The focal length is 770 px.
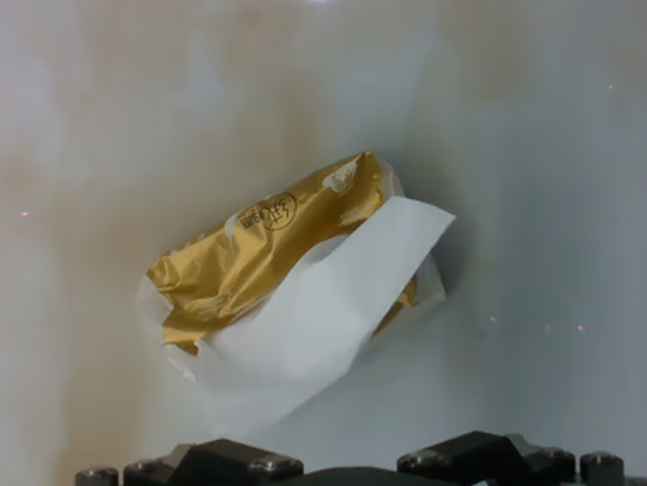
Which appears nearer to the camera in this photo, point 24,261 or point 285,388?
point 285,388

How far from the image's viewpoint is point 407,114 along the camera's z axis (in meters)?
0.425

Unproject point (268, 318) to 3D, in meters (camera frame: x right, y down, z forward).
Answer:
(-0.025, 0.035, 0.361)

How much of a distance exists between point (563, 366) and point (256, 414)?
0.185 meters

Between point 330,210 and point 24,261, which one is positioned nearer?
point 330,210

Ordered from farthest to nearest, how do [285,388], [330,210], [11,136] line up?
[11,136]
[330,210]
[285,388]

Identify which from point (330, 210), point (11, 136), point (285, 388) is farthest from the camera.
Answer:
point (11, 136)

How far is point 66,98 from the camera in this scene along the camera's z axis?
1.410ft

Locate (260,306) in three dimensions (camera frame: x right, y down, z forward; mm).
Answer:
(-31, 32, 388)

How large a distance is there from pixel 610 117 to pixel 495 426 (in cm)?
18.2

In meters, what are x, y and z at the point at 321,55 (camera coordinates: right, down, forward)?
(-0.001, -0.103, 0.426)

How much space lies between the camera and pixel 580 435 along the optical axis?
1.394 ft

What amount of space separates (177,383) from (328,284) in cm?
14.5

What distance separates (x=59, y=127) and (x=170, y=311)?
120mm

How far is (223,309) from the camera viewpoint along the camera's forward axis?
1.324 ft

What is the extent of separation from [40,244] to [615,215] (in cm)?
31.6

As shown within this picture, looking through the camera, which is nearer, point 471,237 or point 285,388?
point 285,388

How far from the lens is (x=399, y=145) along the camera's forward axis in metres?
0.425

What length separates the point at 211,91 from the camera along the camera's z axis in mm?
428

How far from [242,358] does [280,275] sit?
0.178ft

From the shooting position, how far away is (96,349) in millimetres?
432

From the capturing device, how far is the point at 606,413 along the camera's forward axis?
1.392 feet

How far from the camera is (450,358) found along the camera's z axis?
1.399 ft
